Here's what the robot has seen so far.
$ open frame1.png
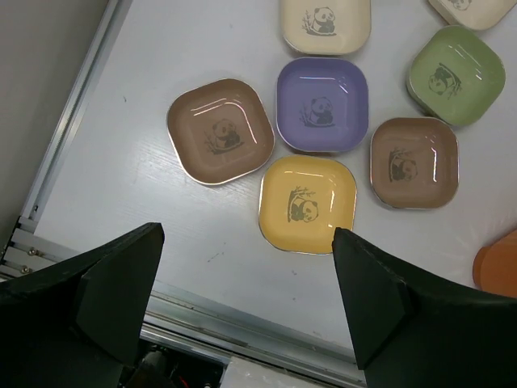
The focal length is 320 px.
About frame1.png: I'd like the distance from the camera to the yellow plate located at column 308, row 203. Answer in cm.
About 50.1 centimetres
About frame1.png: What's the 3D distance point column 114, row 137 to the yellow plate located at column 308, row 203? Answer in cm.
About 31.5 centimetres
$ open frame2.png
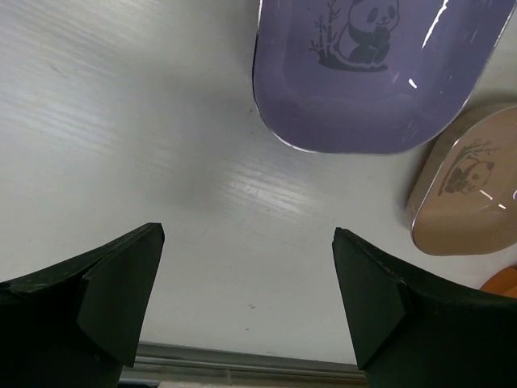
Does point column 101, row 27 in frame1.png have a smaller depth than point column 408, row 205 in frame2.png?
Nope
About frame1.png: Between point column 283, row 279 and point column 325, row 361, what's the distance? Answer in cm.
About 14.8 centimetres
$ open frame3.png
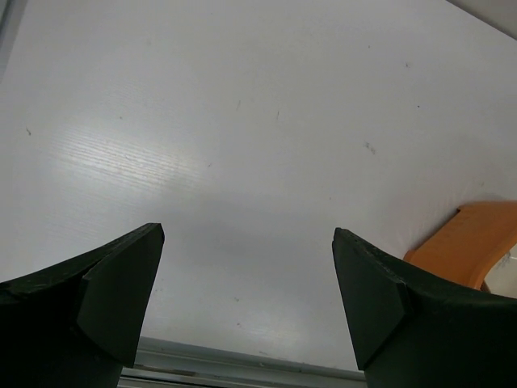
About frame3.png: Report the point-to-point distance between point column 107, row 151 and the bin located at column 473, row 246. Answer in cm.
About 54.3 centimetres
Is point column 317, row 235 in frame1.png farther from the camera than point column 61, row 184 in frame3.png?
Yep
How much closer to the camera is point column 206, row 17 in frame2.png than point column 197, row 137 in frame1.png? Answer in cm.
31.3 centimetres
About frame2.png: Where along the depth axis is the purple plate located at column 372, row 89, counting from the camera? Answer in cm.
About 22.0 centimetres
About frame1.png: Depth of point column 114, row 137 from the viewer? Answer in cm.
About 48.0 centimetres
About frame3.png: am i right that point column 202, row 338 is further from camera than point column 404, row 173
Nope
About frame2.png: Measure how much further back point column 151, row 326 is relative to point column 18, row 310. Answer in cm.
About 26.3 centimetres
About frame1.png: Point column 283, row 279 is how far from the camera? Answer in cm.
About 49.6 centimetres
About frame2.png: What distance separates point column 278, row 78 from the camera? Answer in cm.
About 20.1 centimetres
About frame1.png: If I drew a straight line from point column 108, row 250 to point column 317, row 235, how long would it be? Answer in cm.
About 42.1 centimetres
